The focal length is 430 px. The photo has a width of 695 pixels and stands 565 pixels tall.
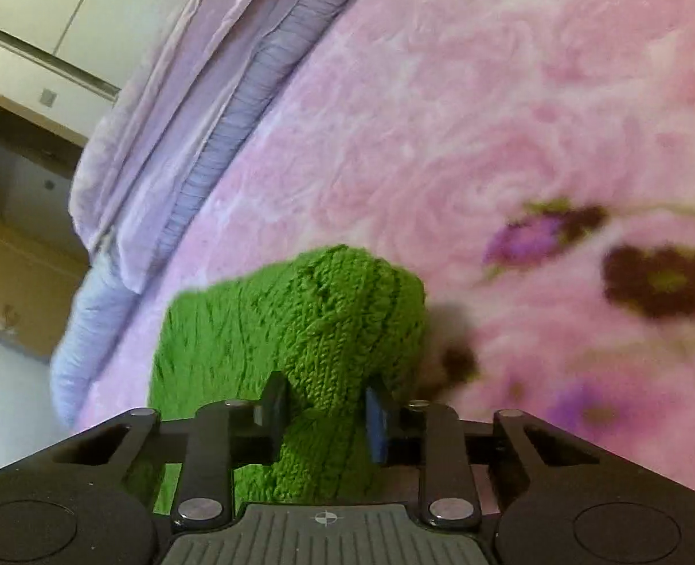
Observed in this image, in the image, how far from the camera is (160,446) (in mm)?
81

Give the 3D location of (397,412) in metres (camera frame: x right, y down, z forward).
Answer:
(0.012, 0.030, 0.096)

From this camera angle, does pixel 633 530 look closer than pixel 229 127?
Yes

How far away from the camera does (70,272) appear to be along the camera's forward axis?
2038 millimetres

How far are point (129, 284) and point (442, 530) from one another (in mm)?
863

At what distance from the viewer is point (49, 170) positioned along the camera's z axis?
258.9cm

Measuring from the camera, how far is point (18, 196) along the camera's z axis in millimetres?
2441

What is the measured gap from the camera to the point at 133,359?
571mm

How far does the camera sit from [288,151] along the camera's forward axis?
376 mm

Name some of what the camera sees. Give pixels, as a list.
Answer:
- bedspread [527,104]

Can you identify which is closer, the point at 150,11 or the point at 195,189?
the point at 195,189

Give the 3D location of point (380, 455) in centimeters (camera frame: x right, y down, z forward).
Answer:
(0.8, 3.9, 9.1)

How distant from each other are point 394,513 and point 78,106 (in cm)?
235.4

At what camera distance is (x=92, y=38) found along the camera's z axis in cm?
154.6

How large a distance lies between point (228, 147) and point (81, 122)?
5.516ft

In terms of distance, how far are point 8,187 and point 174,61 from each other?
9.493 feet

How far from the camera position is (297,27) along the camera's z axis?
604 millimetres

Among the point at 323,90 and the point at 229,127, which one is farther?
the point at 229,127
